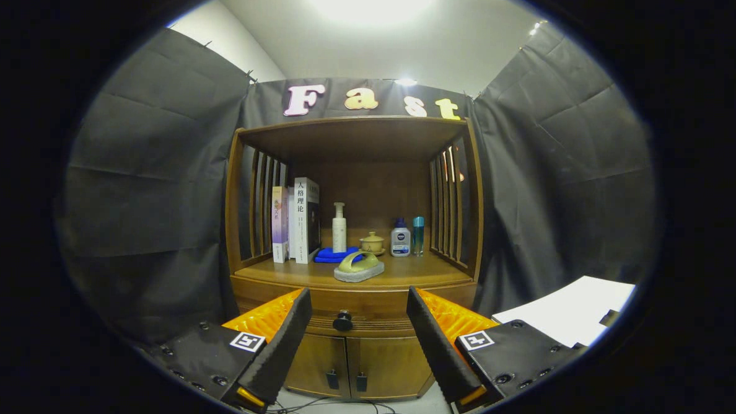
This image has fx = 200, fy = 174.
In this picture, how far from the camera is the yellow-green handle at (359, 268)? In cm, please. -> 40.0 centimeters
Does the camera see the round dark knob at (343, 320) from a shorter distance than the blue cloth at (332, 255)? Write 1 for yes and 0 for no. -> 1
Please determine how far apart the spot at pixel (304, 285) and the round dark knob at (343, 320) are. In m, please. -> 0.110 meters
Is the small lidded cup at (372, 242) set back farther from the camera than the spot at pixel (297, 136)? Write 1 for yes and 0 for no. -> 1
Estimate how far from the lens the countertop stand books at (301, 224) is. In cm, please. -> 52.0 centimeters
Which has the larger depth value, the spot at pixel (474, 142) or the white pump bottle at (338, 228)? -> The white pump bottle at (338, 228)
